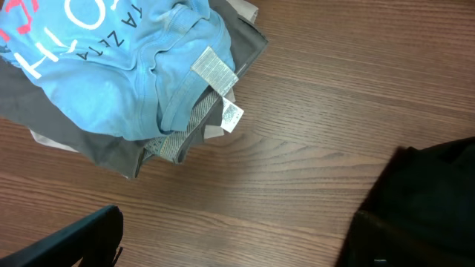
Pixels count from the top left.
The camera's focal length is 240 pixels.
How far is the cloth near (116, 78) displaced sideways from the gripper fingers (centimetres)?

12.3 centimetres to the left

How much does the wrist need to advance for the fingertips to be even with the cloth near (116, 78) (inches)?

6.7 inches

